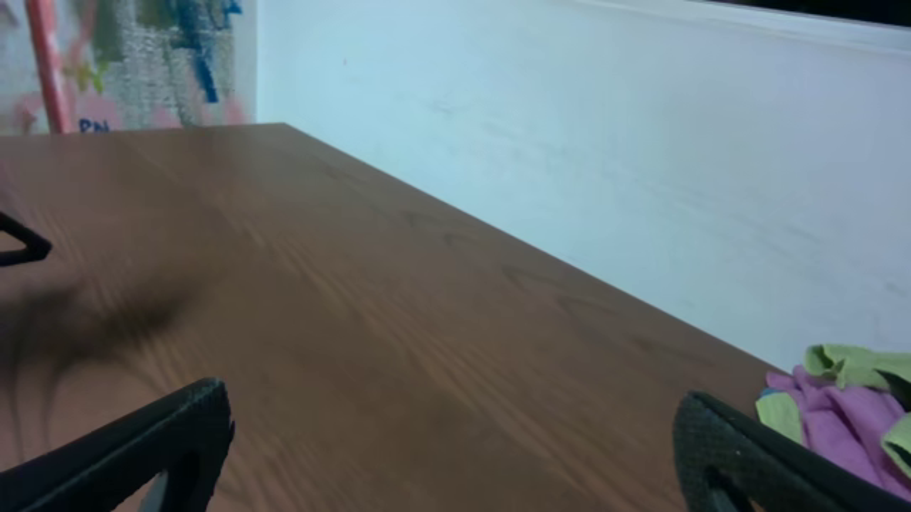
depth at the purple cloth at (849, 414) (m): 0.36
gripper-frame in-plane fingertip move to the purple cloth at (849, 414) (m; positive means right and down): (0.31, 0.19)
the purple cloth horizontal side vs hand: right
